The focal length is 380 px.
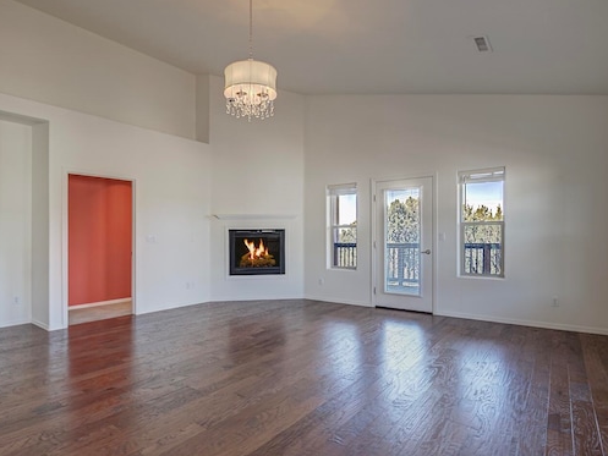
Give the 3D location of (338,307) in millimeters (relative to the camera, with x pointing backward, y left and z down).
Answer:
(-6277, -557, 1301)

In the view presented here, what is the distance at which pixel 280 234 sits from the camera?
273 inches

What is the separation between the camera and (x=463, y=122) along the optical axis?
18.1 feet

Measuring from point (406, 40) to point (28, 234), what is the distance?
17.5 ft

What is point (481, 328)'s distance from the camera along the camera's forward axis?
4969mm

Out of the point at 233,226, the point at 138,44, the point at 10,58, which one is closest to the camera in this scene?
the point at 10,58

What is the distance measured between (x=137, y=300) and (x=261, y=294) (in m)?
2.09

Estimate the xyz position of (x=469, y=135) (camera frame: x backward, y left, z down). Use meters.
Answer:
(-5.48, -2.34, -1.32)

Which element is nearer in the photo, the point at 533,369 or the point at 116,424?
the point at 116,424

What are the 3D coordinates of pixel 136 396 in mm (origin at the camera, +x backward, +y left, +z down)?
(-2849, 1260, 1268)

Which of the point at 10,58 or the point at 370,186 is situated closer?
the point at 10,58

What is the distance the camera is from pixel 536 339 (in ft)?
14.6

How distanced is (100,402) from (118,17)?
447cm

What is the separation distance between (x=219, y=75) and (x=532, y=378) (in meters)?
6.07

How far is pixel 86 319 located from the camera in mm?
5382

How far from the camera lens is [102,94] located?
5.51 metres

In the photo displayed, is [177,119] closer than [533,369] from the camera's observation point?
No

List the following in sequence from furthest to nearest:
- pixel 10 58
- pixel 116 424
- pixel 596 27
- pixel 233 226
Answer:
pixel 233 226 → pixel 10 58 → pixel 596 27 → pixel 116 424

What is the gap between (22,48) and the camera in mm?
4684

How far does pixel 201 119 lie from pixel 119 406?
16.8 ft

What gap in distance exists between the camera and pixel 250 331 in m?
4.72

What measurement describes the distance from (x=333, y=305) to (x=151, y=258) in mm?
3027

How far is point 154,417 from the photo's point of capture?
99.5 inches
